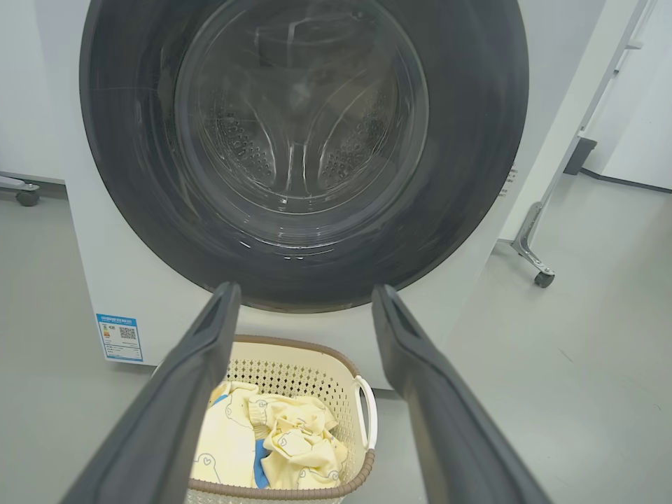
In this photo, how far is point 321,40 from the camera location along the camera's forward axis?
1.263 feet

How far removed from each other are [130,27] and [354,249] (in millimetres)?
360

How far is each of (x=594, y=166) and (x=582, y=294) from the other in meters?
2.533

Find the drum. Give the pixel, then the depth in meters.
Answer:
[250,139], 0.448 meters

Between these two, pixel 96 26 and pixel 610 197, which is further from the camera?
pixel 610 197

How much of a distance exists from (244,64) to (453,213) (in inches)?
12.31

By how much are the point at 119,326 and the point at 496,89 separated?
63.2 centimetres

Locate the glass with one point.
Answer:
[297,125]

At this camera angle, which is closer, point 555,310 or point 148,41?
point 148,41

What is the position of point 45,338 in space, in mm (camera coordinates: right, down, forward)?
(-575, 173, 623)

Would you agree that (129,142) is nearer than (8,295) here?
Yes

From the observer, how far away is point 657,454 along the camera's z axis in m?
0.718

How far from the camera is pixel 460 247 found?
1.685 feet

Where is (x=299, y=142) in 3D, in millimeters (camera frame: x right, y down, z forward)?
(-49, -148, 460)

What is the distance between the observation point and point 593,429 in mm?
741

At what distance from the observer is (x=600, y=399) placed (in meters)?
0.822

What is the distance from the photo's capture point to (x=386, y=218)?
47.7 centimetres

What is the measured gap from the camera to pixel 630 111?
2816 mm

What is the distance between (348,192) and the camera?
495 mm
